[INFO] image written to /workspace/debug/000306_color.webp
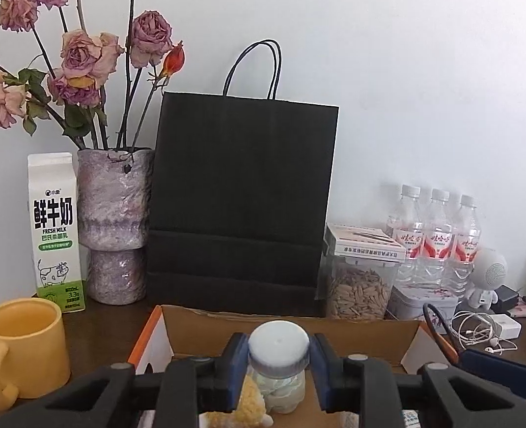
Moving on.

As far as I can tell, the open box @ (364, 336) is 419 mm from the camera.
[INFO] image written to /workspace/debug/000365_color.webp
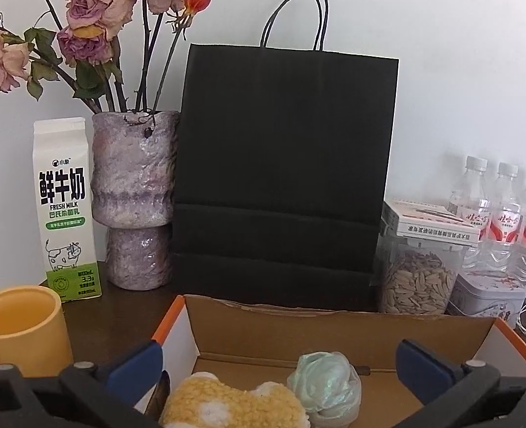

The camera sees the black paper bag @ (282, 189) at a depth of 435 mm.
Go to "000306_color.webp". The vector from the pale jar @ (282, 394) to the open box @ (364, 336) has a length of 148 mm.
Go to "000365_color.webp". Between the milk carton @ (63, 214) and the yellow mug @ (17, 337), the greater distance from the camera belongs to the milk carton.
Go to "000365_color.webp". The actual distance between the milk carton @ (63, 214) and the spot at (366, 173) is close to 366 mm.
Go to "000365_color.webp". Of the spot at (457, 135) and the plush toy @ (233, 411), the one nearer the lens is the plush toy @ (233, 411).
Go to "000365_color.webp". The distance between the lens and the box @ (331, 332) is 330 mm.
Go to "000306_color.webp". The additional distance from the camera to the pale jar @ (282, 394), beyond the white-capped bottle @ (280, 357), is 188 mm.
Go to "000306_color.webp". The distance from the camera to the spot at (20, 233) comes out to 621 mm.
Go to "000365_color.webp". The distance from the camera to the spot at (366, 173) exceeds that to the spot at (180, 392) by 193 mm.
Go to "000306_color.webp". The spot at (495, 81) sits 599 mm from the camera.
